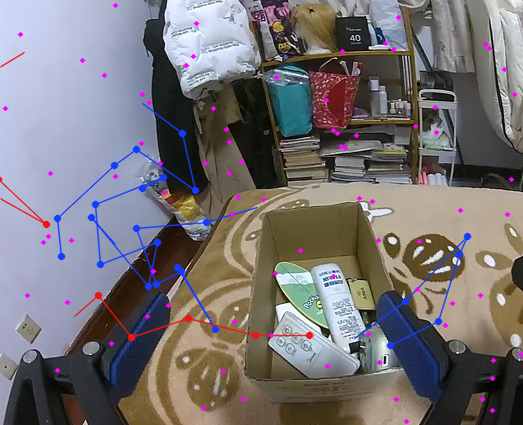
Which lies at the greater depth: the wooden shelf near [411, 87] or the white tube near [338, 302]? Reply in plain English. Probably the wooden shelf.
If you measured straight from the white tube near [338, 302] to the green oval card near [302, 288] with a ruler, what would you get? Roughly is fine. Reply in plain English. Looks like 6 cm.
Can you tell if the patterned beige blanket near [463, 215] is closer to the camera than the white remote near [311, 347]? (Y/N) N
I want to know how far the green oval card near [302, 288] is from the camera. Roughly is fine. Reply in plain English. Its depth is about 34 cm.
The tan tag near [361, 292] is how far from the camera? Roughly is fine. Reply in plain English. Around 30 cm.
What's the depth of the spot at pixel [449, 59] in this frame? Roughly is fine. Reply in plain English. Approximately 82 cm.
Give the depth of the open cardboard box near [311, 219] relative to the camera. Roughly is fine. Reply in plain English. Estimated at 38 cm.
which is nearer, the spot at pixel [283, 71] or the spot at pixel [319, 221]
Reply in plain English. Pretty sure it's the spot at pixel [319, 221].
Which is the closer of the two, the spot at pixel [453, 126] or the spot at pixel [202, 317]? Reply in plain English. The spot at pixel [202, 317], I think.
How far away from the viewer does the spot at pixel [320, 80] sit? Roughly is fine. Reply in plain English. Close to 94 cm.
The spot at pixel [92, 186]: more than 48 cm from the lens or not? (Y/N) Y
